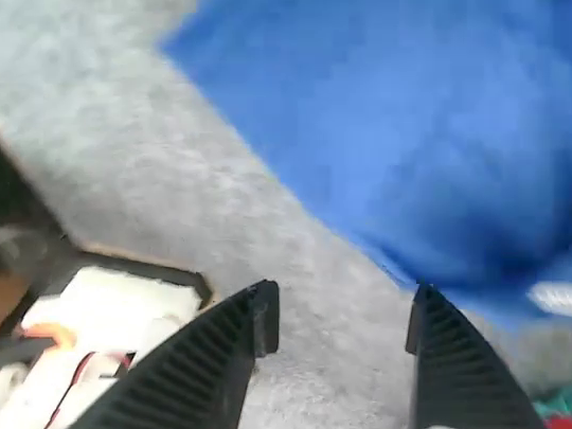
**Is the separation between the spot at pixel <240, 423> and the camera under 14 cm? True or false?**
false

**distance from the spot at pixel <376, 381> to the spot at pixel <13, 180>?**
20.0 cm

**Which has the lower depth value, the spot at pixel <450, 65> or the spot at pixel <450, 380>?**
the spot at pixel <450, 380>

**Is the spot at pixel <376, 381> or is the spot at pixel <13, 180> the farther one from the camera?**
the spot at pixel <376, 381>

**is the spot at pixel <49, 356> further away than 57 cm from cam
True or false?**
false

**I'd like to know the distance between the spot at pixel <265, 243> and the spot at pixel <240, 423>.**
13.6 cm

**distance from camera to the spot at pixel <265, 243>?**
21.2 cm

